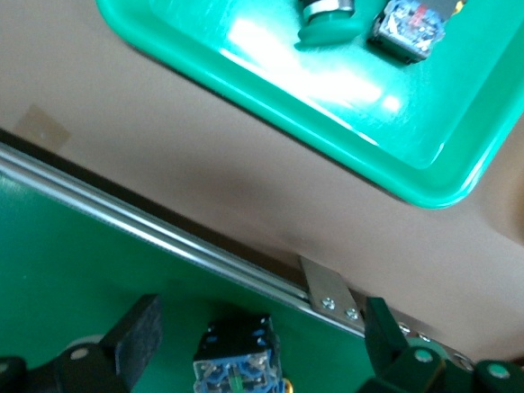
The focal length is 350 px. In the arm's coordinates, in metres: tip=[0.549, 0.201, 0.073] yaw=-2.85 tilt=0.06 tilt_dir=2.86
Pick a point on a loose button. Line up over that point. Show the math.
Loose button: pixel (235, 361)
Going straight down, the gripper lands at: (266, 293)
Gap right in the image ≈ -0.014 m
Gap up in the image ≈ -0.018 m
Image right, in the arm's axes = (cos(yaw), sin(yaw)) = (cos(-2.85), sin(-2.85)) = (-0.958, -0.287)
Image up, in the arm's axes = (-sin(yaw), cos(yaw)) = (0.287, -0.958)
Move = gap right × image right + gap up × image up = -0.014 × (-0.958, -0.287) + (-0.018) × (0.287, -0.958) = (0.008, 0.021) m
New position = tip + move = (0.549, 0.201) + (0.008, 0.021) = (0.557, 0.222) m
Distance to move = √(0.008² + 0.021²) = 0.022 m
Lined up already (within 0.02 m)? 0.022 ≥ 0.02, so no
